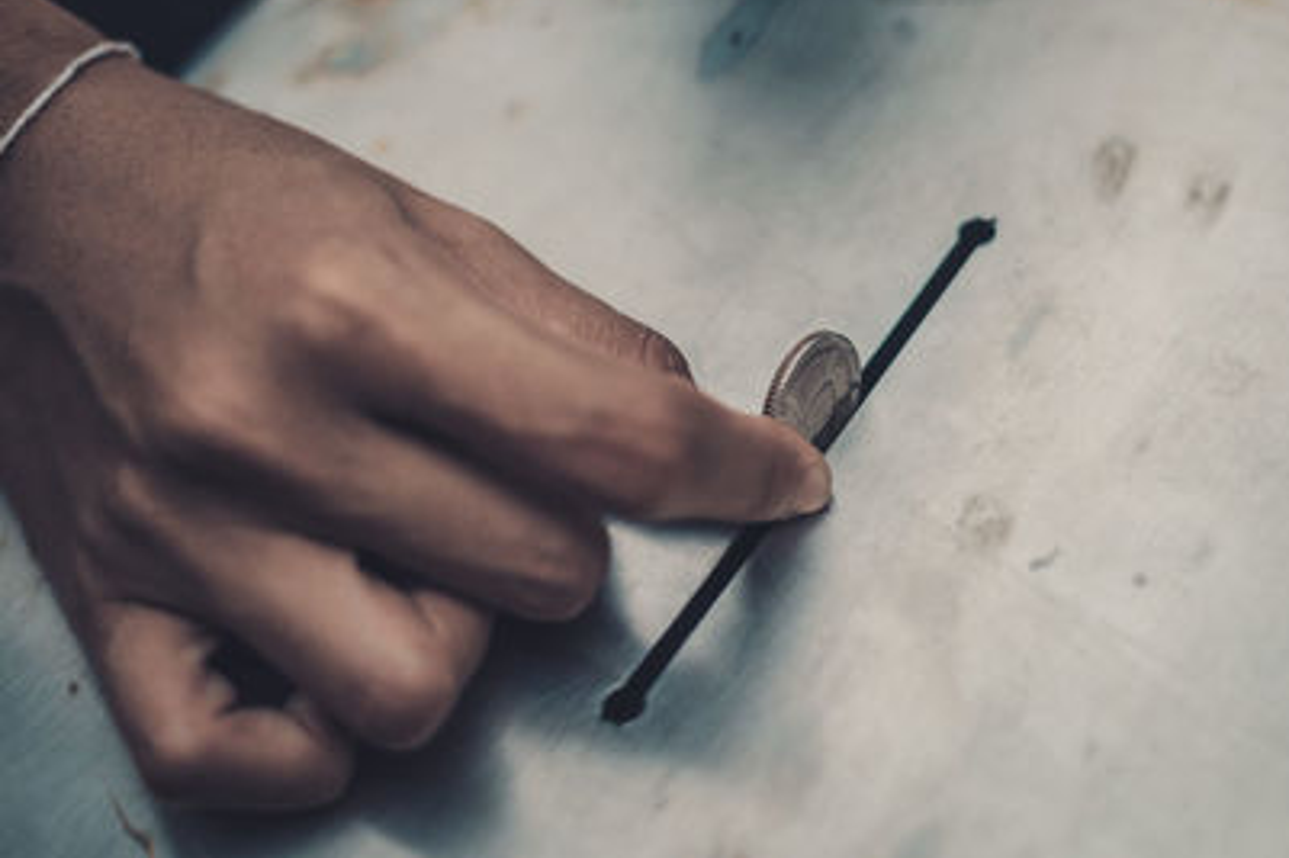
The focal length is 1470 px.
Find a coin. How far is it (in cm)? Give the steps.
Position in the image: (814, 387)
Opposite edges: (798, 432), (834, 332)
Size in the image = √((834 - 798)² + (432 - 332)²) = 106 px
Real size ≈ 1.9 cm
Distance from the camera = focal length · real size / size in the image = 1470 · 1.9 / 106 = 26.3 cm
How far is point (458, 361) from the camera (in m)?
0.222
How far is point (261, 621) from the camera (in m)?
0.239
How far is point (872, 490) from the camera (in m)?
0.269
